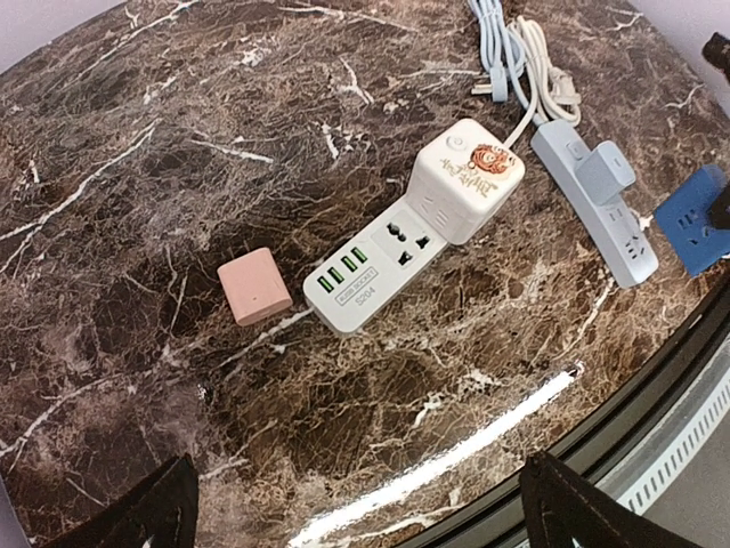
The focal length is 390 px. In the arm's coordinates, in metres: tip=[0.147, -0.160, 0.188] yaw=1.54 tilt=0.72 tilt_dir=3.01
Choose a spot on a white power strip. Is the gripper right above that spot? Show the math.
White power strip: pixel (371, 273)
Spot straight below the gripper: (340, 427)
Gap right in the picture: about 0.020 m
Gap up in the picture: about 0.105 m
Picture right, in the arm's axes = (cos(yaw), sin(yaw)) = (cos(1.54), sin(1.54)) = (0.031, 1.000)
Picture up, in the arm's axes = (-sin(yaw), cos(yaw)) = (-1.000, 0.031)
Move = gap right * picture right + gap up * picture up = 0.020 * (0.031, 1.000) + 0.105 * (-1.000, 0.031) = (-0.104, 0.023) m
New position = tip + move = (0.147, -0.160) + (-0.104, 0.023) = (0.043, -0.137) m
Length of the move = sqrt((-0.104)^2 + 0.023^2) = 0.107 m
Lined up (within 0.02 m)? 0.107 >= 0.02, so no
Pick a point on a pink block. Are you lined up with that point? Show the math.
Pink block: pixel (256, 285)
Spot straight below the gripper: (340, 427)
Gap right in the picture: about -0.059 m
Gap up in the picture: about 0.097 m
Picture right, in the arm's axes = (cos(yaw), sin(yaw)) = (cos(1.54), sin(1.54)) = (0.031, 1.000)
Picture up, in the arm's axes = (-sin(yaw), cos(yaw)) = (-1.000, 0.031)
Move = gap right * picture right + gap up * picture up = -0.059 * (0.031, 1.000) + 0.097 * (-1.000, 0.031) = (-0.099, -0.056) m
New position = tip + move = (0.147, -0.160) + (-0.099, -0.056) = (0.048, -0.216) m
Length of the move = sqrt((-0.099)^2 + (-0.056)^2) = 0.114 m
Lined up (within 0.02 m)? 0.114 >= 0.02, so no
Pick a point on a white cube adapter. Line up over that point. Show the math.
White cube adapter: pixel (465, 180)
Spot straight below the gripper: (340, 427)
Gap right in the picture: about 0.072 m
Gap up in the picture: about 0.144 m
Picture right, in the arm's axes = (cos(yaw), sin(yaw)) = (cos(1.54), sin(1.54)) = (0.031, 1.000)
Picture up, in the arm's axes = (-sin(yaw), cos(yaw)) = (-1.000, 0.031)
Move = gap right * picture right + gap up * picture up = 0.072 * (0.031, 1.000) + 0.144 * (-1.000, 0.031) = (-0.142, 0.076) m
New position = tip + move = (0.147, -0.160) + (-0.142, 0.076) = (0.005, -0.084) m
Length of the move = sqrt((-0.142)^2 + 0.076^2) = 0.161 m
Lined up before moving (within 0.02 m)? 0.161 >= 0.02, so no
